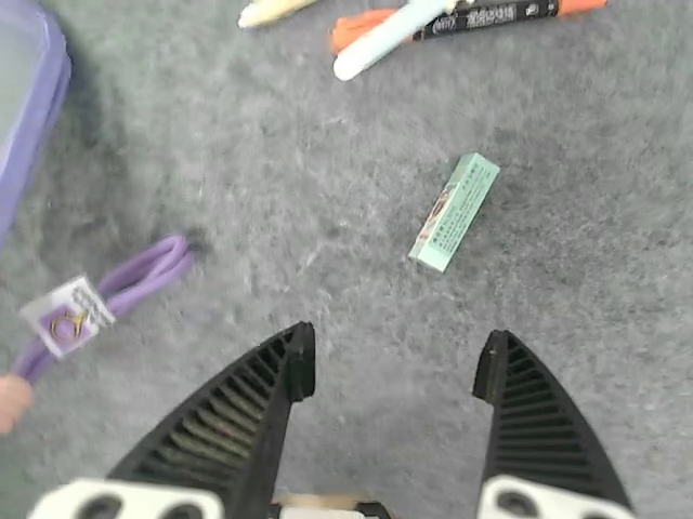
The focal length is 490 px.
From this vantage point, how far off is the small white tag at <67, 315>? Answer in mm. 228 millimeters
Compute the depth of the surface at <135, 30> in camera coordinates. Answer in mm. 253 millimeters
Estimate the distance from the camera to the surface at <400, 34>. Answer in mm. 235 millimeters
